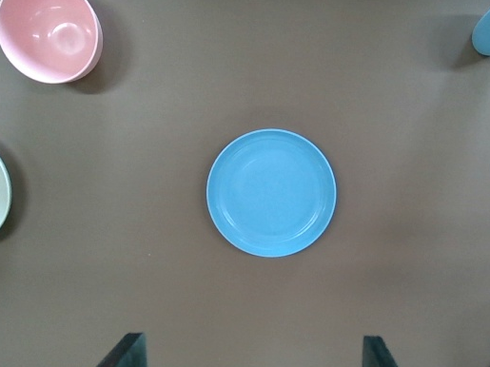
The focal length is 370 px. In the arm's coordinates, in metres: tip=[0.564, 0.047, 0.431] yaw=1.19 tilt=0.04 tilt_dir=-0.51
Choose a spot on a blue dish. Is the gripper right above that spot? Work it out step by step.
Blue dish: pixel (271, 192)
Going straight down, the gripper lands at: (274, 206)
Offset right in the image ≈ -0.004 m
Offset up in the image ≈ 0.022 m
Image right, in the arm's axes = (cos(yaw), sin(yaw)) = (cos(1.19), sin(1.19)) = (0.372, 0.928)
Image up, in the arm's axes = (-sin(yaw), cos(yaw)) = (-0.928, 0.372)
Move = offset right · image right + offset up · image up = -0.004 · (0.372, 0.928) + 0.022 · (-0.928, 0.372) = (-0.022, 0.004) m
Target = tip + move = (0.564, 0.047) + (-0.022, 0.004) = (0.542, 0.051) m
Distance to move = √((-0.022)² + 0.004²) = 0.022 m
Lined up (within 0.02 m)? 0.022 ≥ 0.02, so no
